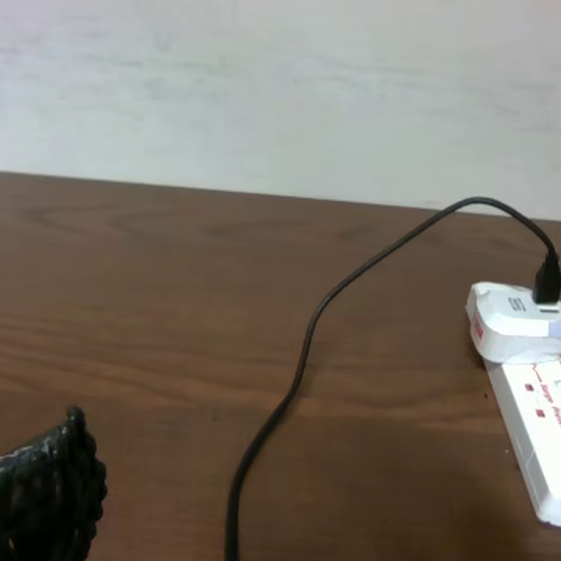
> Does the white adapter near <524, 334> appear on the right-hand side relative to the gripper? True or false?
true
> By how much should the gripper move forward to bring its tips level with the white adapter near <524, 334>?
209 millimeters
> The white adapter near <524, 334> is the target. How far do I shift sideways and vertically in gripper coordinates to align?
right: 118 millimeters; down: 96 millimeters
